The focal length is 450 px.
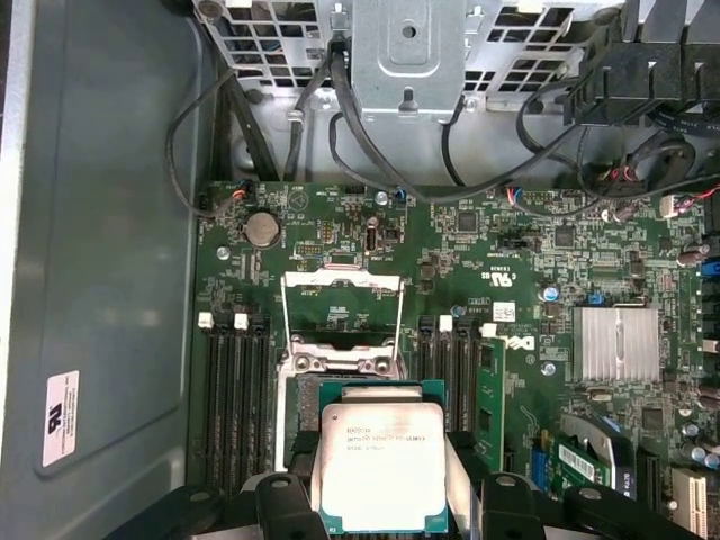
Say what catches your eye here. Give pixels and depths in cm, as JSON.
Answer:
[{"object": "green board", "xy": [529, 258], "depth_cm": 26.6}, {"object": "cpu cover", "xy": [344, 275], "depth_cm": 26.2}]

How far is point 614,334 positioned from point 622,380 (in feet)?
0.098

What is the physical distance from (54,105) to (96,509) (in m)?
0.155

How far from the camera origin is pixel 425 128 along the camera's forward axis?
28.3 centimetres

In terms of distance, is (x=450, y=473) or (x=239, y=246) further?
(x=239, y=246)

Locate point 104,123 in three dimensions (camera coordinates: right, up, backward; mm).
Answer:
(-100, 60, -174)

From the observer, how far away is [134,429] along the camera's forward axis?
20.7cm

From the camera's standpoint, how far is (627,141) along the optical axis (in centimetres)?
25.5

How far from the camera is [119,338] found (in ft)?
0.632

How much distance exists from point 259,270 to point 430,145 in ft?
0.433

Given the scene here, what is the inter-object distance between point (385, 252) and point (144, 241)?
0.131m

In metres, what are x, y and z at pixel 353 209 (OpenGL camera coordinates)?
(-0.002, 0.039, -0.270)

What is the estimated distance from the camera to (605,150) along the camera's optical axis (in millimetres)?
275

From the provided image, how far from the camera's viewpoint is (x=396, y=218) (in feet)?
0.881

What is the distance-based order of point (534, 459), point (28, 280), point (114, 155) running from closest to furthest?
1. point (28, 280)
2. point (114, 155)
3. point (534, 459)

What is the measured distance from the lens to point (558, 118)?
0.286m

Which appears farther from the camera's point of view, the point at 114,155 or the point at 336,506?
the point at 114,155

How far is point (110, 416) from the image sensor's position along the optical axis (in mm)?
186
